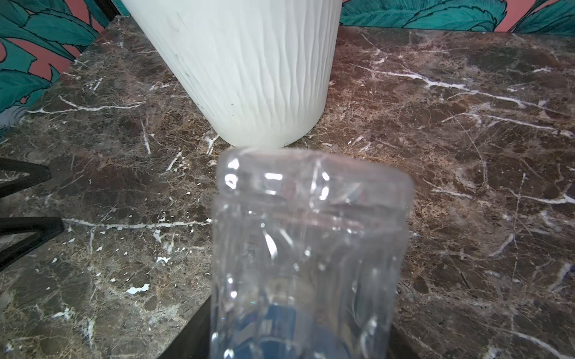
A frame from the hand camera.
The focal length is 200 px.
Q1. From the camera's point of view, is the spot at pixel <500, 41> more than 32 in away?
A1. No.

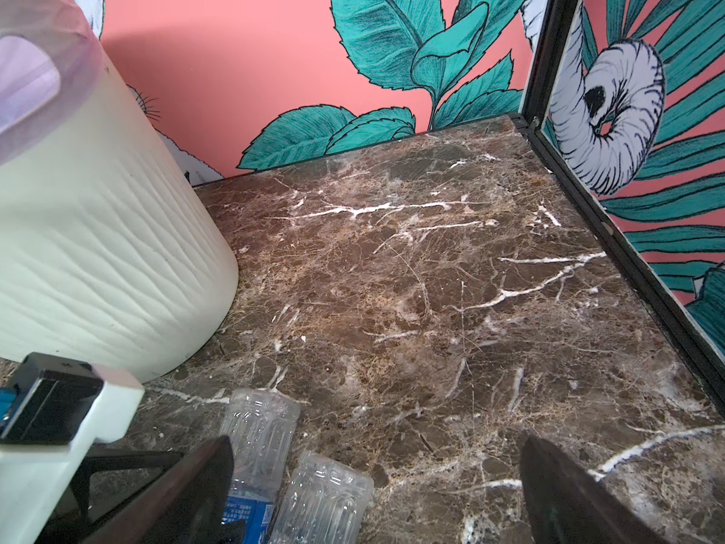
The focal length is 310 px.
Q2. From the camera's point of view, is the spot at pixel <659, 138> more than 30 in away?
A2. No.

